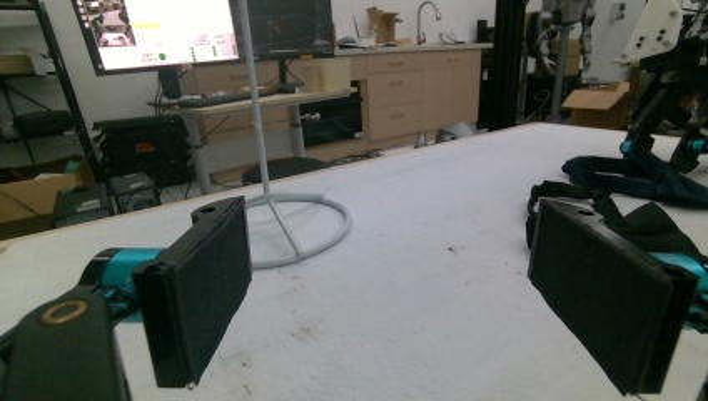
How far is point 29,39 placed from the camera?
86.41 inches

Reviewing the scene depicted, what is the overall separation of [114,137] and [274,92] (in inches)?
51.43

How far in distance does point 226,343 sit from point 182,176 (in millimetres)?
2649

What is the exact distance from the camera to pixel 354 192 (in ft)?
1.288

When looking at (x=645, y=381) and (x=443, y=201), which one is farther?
(x=443, y=201)

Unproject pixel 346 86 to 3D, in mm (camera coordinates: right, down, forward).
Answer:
(-39, -556, 1761)

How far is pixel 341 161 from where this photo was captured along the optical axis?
2.960m

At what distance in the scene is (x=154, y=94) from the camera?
2616 millimetres

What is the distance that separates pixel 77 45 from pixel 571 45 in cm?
406.8

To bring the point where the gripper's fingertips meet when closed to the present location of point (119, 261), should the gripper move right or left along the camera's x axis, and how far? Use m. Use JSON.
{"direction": "left", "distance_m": 0.057}

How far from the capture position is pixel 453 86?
3.422 metres

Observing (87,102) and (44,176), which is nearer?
(44,176)

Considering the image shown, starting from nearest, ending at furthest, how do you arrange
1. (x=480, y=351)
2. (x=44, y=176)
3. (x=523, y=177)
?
(x=480, y=351) → (x=523, y=177) → (x=44, y=176)

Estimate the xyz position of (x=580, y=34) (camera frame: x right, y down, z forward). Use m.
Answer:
(2.110, -1.554, 3.360)

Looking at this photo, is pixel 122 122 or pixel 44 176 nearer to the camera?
pixel 44 176

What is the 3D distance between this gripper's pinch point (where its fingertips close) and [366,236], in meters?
0.185

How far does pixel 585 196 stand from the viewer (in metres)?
0.327

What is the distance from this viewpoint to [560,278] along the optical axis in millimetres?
86

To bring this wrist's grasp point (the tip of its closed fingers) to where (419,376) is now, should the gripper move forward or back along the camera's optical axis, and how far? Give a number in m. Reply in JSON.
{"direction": "forward", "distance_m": 0.051}

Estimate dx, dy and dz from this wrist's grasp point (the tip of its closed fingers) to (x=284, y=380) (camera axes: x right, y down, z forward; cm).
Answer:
(-4.2, 7.6, 5.5)

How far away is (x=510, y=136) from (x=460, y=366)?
0.505 metres

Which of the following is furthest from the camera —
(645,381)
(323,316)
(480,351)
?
(323,316)

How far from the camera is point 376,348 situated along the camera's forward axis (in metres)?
0.183

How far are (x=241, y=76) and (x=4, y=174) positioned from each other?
1.394 metres

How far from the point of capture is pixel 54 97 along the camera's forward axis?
7.722 ft

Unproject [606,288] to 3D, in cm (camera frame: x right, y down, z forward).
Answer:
(5.0, 1.7, 7.1)

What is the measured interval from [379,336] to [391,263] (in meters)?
0.073
